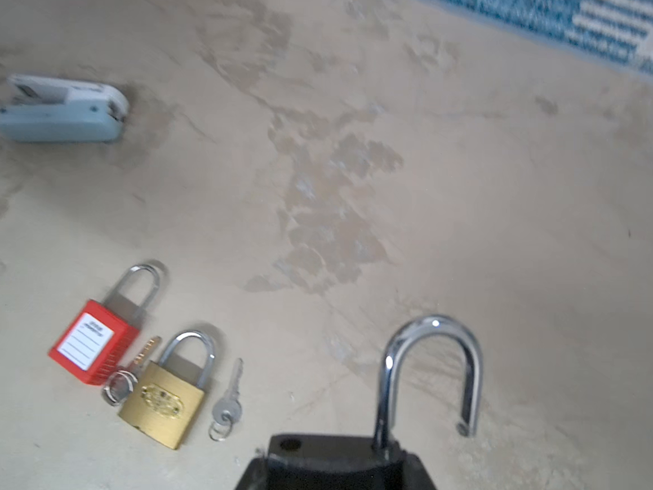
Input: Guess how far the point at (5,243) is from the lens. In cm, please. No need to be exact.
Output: 32 cm.
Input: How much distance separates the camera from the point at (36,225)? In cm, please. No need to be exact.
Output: 33 cm.
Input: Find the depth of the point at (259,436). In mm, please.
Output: 262 mm.
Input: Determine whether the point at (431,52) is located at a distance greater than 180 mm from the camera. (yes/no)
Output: Yes.
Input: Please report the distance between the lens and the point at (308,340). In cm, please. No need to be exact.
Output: 29 cm.
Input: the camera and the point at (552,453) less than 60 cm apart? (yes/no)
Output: Yes.
